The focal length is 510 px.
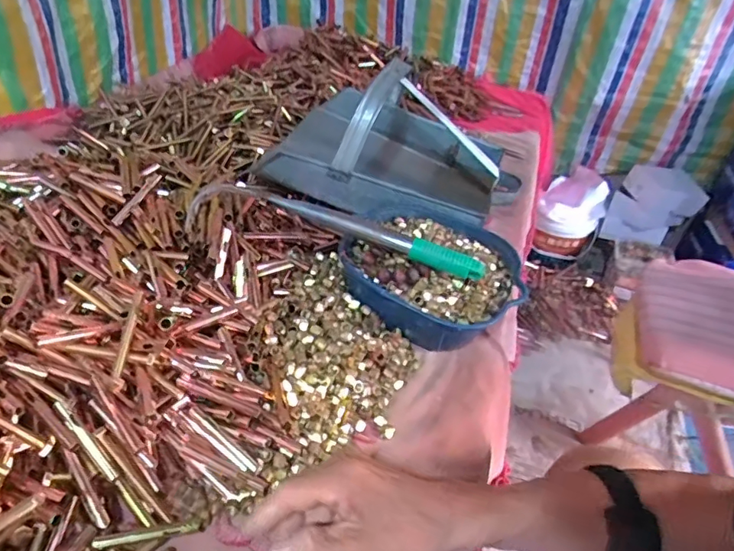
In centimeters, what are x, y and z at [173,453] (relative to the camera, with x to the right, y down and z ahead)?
(-18.1, 16.6, 46.2)

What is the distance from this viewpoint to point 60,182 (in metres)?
0.634

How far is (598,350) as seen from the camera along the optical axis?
139.6cm

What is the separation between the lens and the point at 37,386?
44.1cm

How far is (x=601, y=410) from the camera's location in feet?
3.992

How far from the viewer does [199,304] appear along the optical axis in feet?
1.800

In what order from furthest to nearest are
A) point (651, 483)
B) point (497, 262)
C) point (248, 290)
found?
1. point (497, 262)
2. point (248, 290)
3. point (651, 483)

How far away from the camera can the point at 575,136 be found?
1752mm

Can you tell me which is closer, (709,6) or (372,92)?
(372,92)

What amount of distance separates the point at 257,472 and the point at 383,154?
0.687m

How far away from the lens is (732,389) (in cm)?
88.4

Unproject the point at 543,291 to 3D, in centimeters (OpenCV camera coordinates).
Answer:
(51.3, 4.6, 154.0)

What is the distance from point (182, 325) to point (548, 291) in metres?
1.268

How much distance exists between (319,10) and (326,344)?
133.4 cm

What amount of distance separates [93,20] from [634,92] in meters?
1.489

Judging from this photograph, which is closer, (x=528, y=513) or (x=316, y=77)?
(x=528, y=513)

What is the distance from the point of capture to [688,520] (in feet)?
1.264

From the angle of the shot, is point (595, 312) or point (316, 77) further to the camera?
point (595, 312)

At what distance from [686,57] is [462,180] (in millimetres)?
971

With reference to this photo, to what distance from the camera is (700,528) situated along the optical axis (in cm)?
38.4

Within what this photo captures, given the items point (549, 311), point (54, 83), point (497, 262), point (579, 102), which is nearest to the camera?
point (497, 262)

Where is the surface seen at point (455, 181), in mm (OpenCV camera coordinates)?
(169, -182, 1003)

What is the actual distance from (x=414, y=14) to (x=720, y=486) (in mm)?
1419
